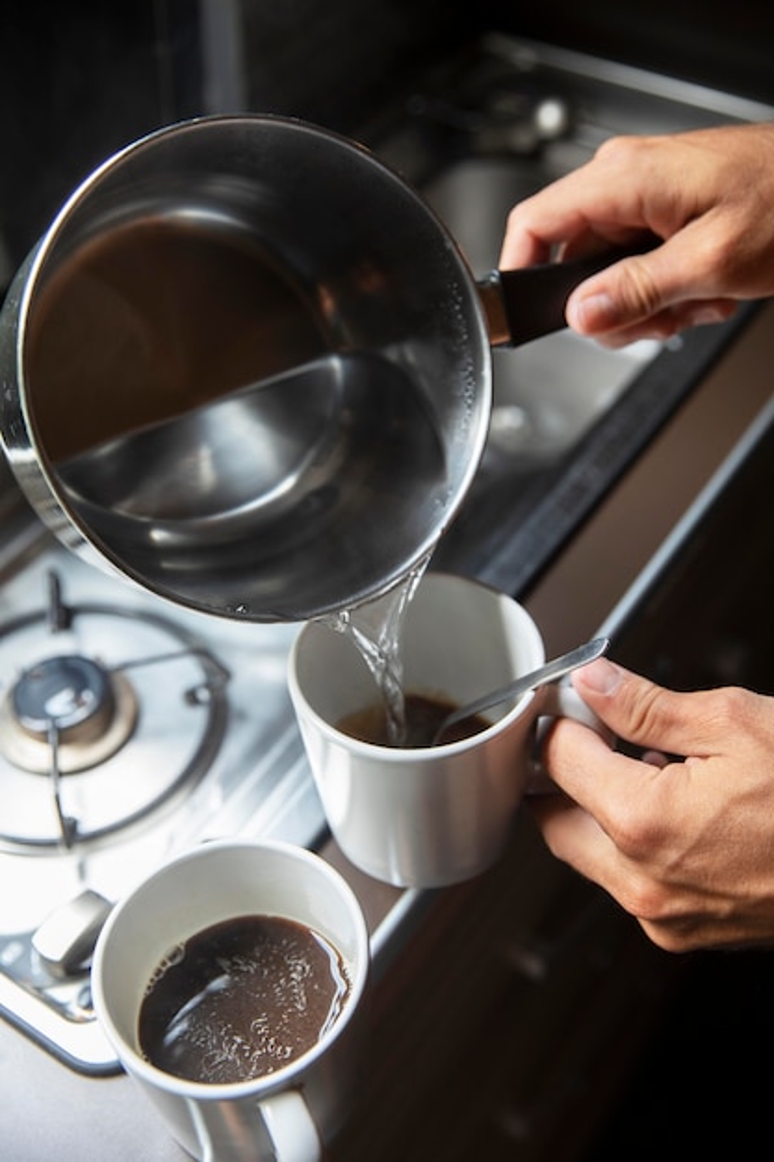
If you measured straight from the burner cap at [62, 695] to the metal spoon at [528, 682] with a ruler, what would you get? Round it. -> Around 19 cm.
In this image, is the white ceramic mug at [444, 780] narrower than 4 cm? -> No.
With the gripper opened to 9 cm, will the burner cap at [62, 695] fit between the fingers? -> Yes.
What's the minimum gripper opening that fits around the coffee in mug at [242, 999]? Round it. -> Around 7 cm.
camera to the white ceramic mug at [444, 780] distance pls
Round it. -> Around 66 cm.
